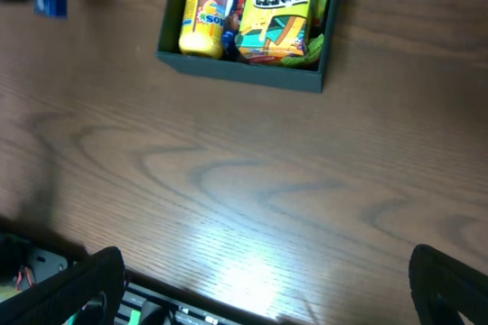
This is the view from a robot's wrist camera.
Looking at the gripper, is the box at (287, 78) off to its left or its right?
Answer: right
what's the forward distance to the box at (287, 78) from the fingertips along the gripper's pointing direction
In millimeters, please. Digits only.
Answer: 282
